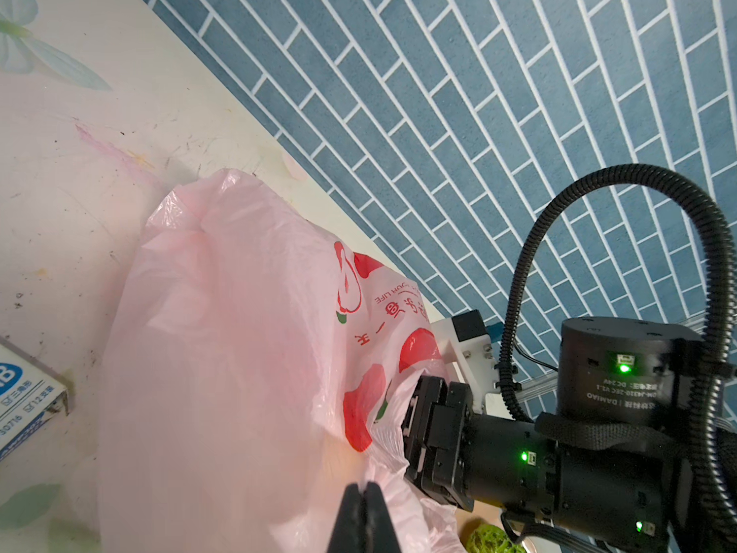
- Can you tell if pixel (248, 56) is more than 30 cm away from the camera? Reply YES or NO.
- YES
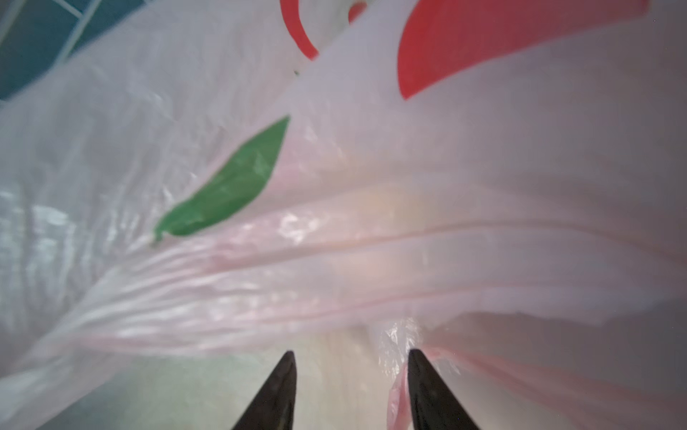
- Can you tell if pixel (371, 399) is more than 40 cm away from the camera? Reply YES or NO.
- NO
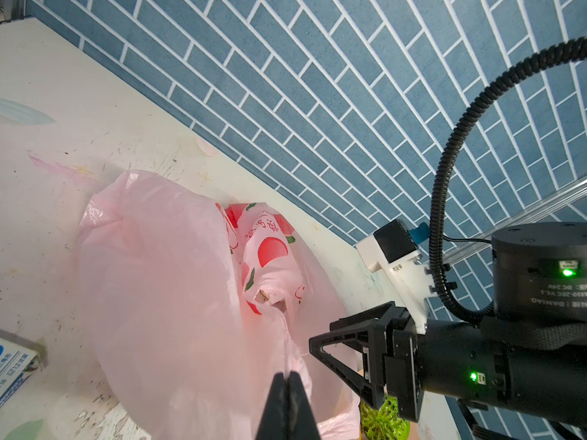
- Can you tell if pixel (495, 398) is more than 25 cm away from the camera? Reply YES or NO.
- NO
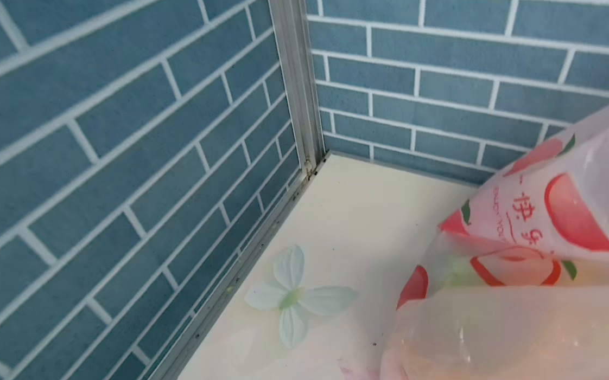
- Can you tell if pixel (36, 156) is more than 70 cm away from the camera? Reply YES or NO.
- NO
